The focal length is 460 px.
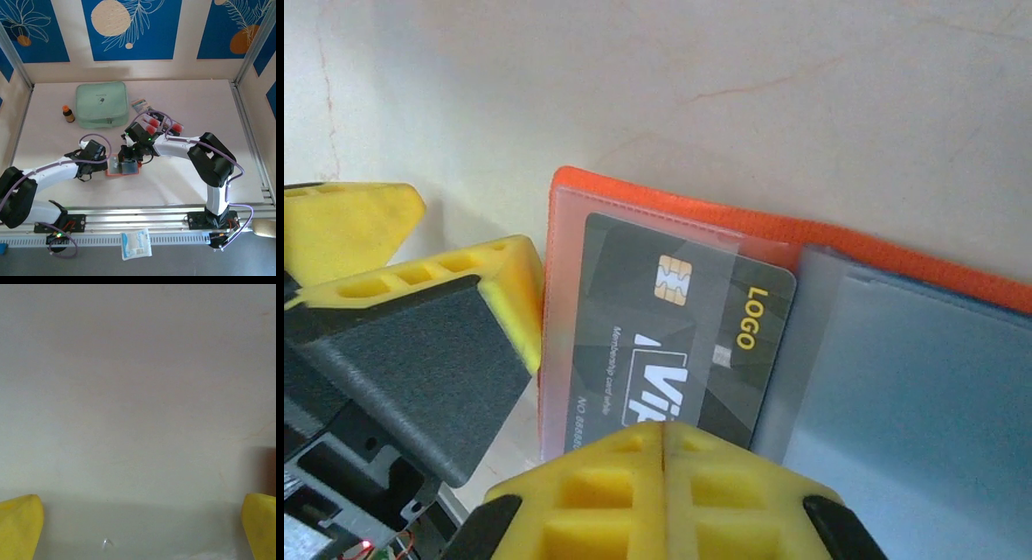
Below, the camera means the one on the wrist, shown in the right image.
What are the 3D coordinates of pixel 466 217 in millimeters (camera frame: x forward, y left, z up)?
(195, 81, 27)

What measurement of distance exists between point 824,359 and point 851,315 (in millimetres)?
11

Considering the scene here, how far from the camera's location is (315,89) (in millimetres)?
279

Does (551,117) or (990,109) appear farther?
(551,117)

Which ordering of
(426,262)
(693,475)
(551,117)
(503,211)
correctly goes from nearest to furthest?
(693,475) < (426,262) < (551,117) < (503,211)

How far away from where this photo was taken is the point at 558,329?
0.406 feet

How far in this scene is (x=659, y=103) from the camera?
12.0cm

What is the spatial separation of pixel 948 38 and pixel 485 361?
0.392ft

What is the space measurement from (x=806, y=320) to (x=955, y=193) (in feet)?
0.118

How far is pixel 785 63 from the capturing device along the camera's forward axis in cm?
9.7

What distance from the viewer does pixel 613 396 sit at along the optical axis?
12.0 cm

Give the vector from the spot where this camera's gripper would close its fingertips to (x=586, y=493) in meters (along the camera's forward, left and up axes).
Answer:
(-0.021, 0.013, -0.001)

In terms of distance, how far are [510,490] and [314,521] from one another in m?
0.085

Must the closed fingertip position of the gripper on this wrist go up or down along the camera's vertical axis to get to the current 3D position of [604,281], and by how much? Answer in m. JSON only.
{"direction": "up", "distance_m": 0.033}

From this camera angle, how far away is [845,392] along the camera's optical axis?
9.4 cm

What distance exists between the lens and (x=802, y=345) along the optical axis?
97mm

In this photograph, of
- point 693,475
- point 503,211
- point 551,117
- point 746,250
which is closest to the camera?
point 693,475

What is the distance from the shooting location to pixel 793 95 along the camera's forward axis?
0.320ft

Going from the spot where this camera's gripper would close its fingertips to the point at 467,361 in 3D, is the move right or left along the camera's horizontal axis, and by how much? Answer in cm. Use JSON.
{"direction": "left", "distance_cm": 4.8}

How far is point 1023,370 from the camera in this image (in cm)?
7.7

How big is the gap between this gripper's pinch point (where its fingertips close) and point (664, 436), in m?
0.013

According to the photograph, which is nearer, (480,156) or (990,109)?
(990,109)

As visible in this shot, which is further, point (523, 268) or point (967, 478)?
point (523, 268)

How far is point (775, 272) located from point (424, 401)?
8.5 centimetres

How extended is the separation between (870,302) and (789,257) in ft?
0.058

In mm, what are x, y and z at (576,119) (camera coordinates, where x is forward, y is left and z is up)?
(141, 25, 49)

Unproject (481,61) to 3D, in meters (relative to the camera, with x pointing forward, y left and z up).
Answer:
(0.166, 0.064, 0.079)
